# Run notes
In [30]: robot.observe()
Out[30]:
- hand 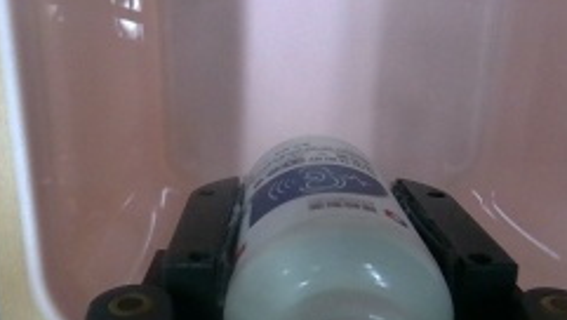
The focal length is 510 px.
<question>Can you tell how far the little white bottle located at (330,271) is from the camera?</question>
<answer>6.8 cm</answer>
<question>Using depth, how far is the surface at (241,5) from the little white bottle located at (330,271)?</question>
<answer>17.0 cm</answer>
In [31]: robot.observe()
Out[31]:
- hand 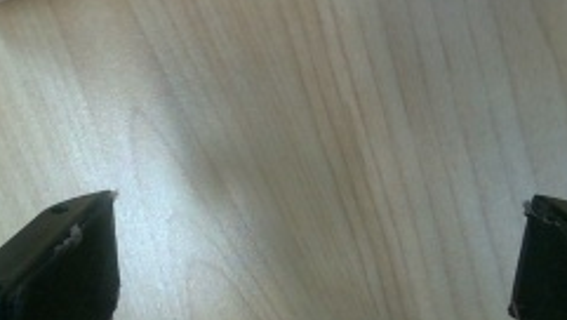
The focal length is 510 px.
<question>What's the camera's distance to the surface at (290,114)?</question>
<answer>14.5 cm</answer>
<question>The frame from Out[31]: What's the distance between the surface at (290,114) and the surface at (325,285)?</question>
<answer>5.1 cm</answer>
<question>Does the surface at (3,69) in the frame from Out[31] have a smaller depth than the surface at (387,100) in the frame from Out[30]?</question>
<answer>yes</answer>
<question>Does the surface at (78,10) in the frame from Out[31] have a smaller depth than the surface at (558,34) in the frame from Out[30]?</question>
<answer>yes</answer>
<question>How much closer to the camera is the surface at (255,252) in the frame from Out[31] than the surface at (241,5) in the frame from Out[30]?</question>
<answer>6.9 cm</answer>
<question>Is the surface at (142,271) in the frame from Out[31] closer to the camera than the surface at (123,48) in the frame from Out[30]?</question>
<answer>yes</answer>
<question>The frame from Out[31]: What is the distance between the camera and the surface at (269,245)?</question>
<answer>14.8 cm</answer>
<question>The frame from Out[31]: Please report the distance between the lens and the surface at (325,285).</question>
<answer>14.9 cm</answer>
